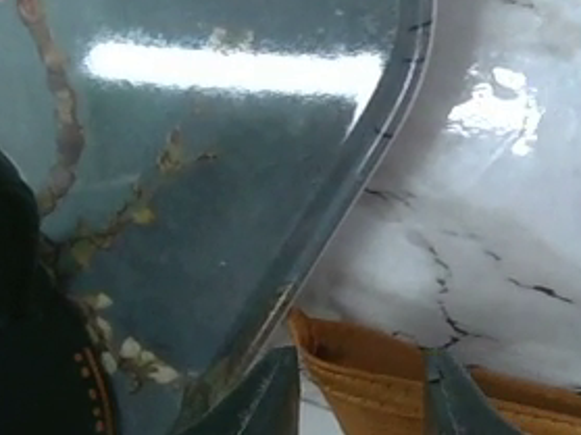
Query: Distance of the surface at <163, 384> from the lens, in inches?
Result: 8.1 in from the camera.
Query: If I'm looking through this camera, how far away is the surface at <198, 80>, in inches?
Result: About 7.4 in from the camera.
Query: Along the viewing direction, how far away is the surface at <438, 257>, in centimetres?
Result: Close to 17.6 cm.
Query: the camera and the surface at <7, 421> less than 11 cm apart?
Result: nope
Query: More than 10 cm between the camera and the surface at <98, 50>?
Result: yep
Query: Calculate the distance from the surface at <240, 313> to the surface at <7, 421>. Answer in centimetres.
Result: 5.4 cm or so.
